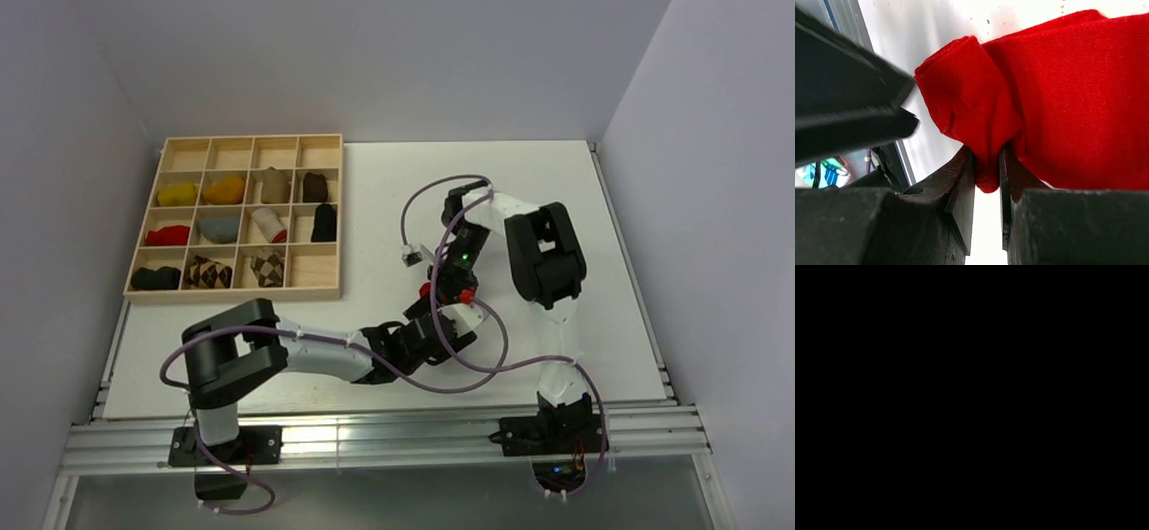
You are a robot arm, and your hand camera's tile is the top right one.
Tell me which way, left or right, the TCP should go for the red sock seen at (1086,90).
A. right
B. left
A
